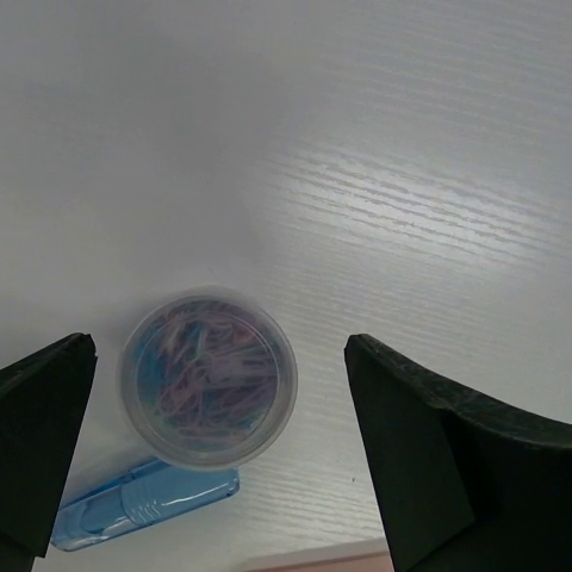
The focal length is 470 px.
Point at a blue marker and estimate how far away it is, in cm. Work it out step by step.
Position in the image: (150, 507)
Edges: (131, 468), (151, 524)
Size in the image = √((151 − 131)² + (524 − 468)²) = 59 px
Real size ≈ 2.4 cm
Distance = focal length × real size / size in the image = 470 × 2.4 / 59 = 19.1 cm
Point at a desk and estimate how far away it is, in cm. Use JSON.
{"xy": [387, 179], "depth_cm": 20.4}
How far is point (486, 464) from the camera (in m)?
0.066
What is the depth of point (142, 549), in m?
0.204
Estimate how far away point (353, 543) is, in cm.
20.8
